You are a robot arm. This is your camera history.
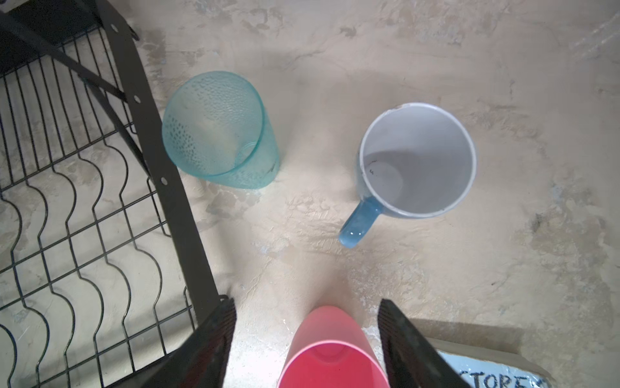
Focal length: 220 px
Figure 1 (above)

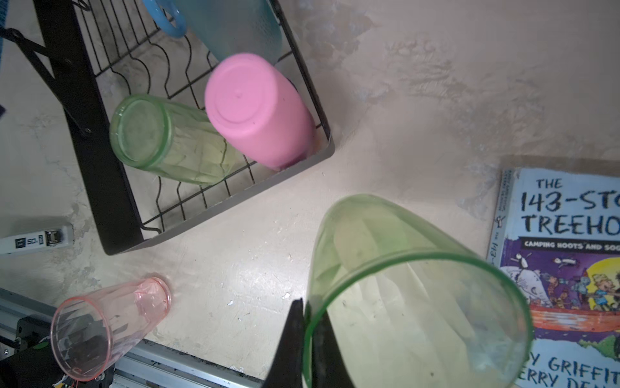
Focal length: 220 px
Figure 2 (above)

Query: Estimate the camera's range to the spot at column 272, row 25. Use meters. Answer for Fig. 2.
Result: The image puts the spot at column 272, row 25 at a depth of 0.24 m.
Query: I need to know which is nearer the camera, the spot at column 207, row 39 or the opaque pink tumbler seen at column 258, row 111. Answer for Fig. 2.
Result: In the depth comparison of the spot at column 207, row 39 and the opaque pink tumbler seen at column 258, row 111, the closer one is the opaque pink tumbler seen at column 258, row 111.
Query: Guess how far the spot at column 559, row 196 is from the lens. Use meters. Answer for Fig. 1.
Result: The distance from the camera to the spot at column 559, row 196 is 0.25 m.
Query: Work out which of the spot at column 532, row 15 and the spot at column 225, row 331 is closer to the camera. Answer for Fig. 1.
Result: Between the spot at column 225, row 331 and the spot at column 532, row 15, the nearer to the camera turns out to be the spot at column 225, row 331.
